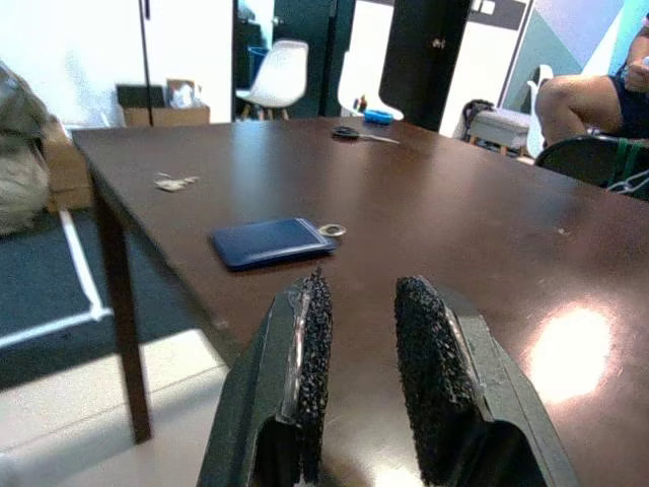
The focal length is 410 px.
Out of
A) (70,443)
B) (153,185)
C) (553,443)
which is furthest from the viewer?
(70,443)

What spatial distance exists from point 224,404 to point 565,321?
0.33 metres

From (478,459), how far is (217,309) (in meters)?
0.23

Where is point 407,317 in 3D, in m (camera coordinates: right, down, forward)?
(0.020, 0.019, 0.100)

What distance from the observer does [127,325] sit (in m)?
0.77

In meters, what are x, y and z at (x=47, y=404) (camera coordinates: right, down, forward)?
(-0.640, 0.375, 0.939)

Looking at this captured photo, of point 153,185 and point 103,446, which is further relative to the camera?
point 103,446

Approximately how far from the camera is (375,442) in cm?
20.0

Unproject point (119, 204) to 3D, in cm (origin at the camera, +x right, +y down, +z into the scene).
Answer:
(-22.6, -4.0, 44.8)

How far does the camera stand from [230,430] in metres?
0.07

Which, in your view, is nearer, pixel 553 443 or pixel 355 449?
pixel 553 443

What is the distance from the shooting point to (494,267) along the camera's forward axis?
392 millimetres

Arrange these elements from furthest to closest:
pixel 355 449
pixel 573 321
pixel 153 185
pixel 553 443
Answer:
pixel 153 185
pixel 573 321
pixel 355 449
pixel 553 443

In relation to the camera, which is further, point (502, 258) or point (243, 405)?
point (502, 258)

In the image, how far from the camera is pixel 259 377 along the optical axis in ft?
0.23

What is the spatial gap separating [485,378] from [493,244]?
400 millimetres

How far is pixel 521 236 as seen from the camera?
18.41 inches

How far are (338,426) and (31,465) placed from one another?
3.051 feet

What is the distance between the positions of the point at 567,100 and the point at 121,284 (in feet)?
4.22

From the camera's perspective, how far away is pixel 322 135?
0.82m

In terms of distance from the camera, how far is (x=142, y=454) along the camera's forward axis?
86.1 centimetres

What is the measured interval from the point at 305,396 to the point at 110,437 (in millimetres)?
1018

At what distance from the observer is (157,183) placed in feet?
1.59
